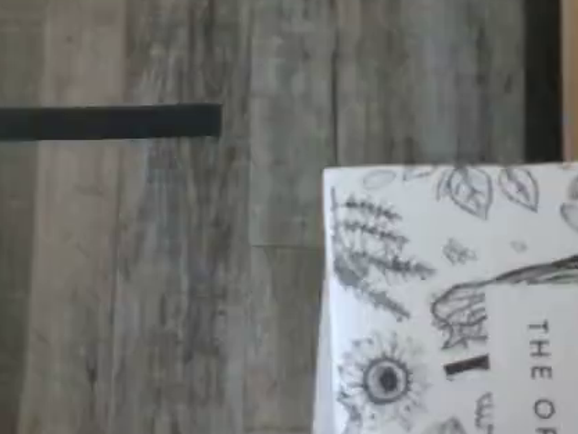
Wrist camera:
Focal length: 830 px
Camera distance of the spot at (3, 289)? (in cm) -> 45.8cm
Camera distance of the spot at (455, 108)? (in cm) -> 46.3cm
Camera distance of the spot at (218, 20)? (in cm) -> 47.7cm
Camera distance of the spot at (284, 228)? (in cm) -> 45.5cm
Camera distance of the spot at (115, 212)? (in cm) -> 46.2cm
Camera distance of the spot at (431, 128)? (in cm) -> 46.1cm
